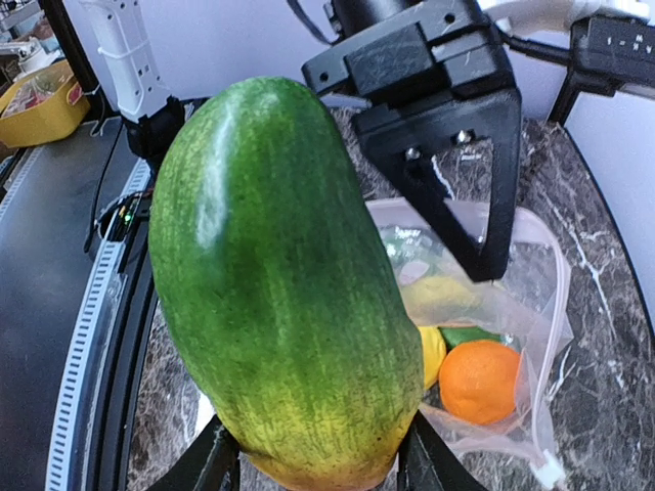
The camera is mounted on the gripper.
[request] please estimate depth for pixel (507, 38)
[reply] about 99 mm
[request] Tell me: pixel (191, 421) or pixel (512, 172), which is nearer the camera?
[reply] pixel (512, 172)
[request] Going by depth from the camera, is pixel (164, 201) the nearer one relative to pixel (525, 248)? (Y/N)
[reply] Y
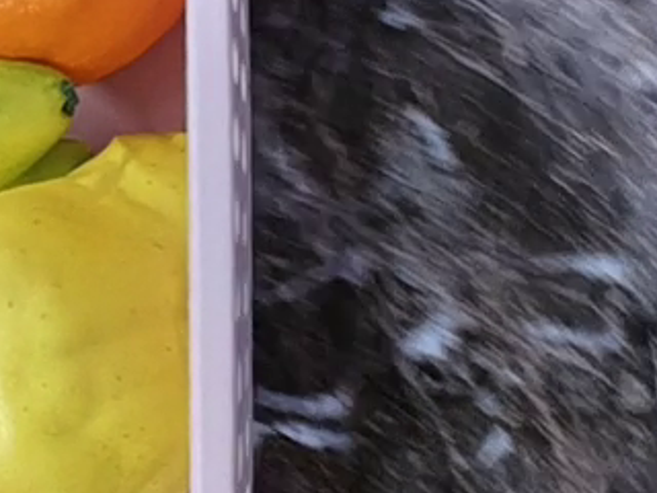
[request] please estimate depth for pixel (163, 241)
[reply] about 113 mm
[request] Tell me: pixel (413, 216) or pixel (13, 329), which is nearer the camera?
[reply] pixel (13, 329)
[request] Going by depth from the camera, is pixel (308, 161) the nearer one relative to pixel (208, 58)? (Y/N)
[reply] N
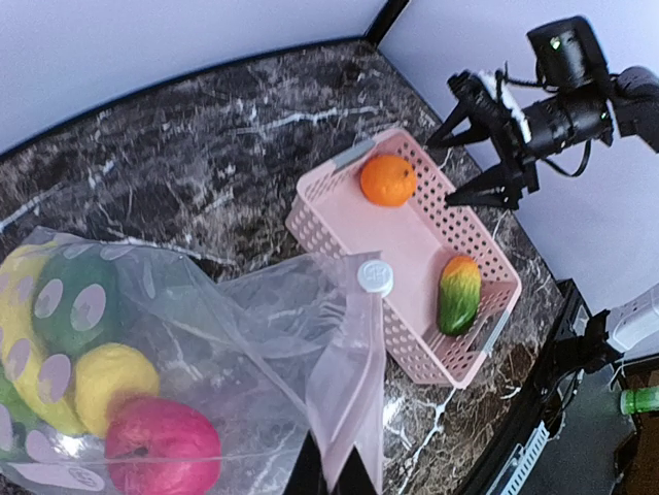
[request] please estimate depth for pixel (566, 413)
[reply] about 516 mm
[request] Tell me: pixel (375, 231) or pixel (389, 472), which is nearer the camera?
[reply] pixel (389, 472)
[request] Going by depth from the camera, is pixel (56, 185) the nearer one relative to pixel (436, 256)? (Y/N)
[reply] Y
